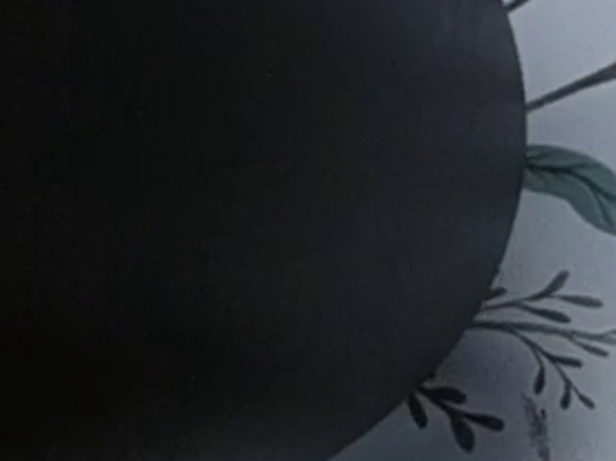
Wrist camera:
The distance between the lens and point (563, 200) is 116 millimeters.
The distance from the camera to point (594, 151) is 114 millimeters.
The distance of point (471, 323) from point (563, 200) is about 25 millimeters.
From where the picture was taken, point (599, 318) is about 116 millimeters away.
